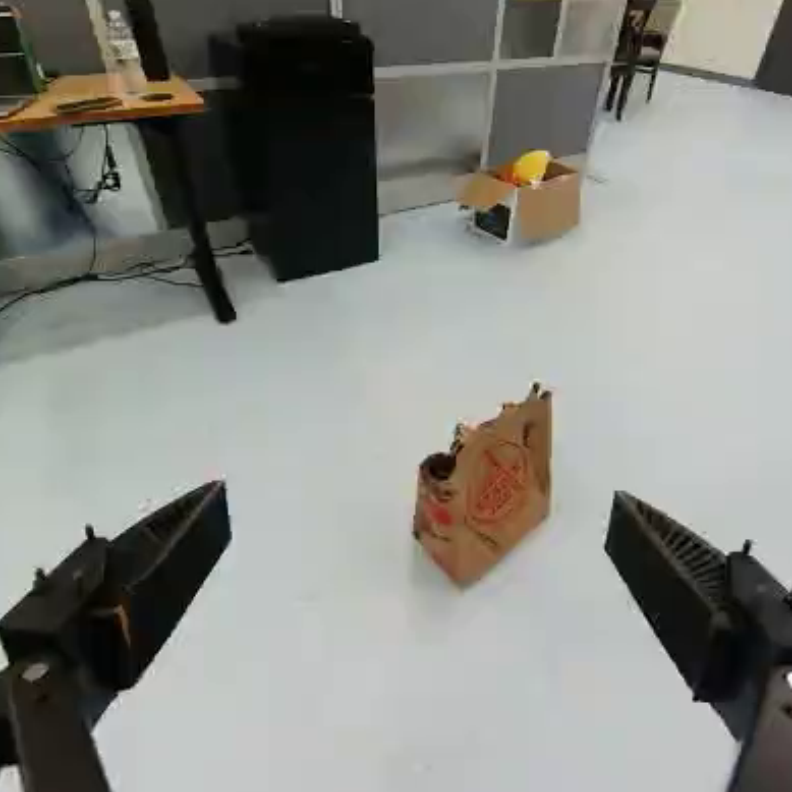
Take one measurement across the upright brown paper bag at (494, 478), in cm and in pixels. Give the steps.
True span ≈ 36.5 cm
Opposite edges: (422, 545), (550, 428)
Apparent span = √((550 - 422)² + (545 - 428)²) = 173 px
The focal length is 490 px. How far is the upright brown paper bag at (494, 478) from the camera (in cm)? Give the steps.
Distance from the camera = focal length × true span / apparent span = 490 × 36.5 / 173 = 103.4 cm
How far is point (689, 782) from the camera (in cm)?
76.6
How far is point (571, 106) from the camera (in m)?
2.75
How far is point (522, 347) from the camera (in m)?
1.68
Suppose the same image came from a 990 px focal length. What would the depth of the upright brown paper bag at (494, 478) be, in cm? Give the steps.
Distance from the camera = focal length × true span / apparent span = 990 × 36.5 / 173 = 208.9 cm
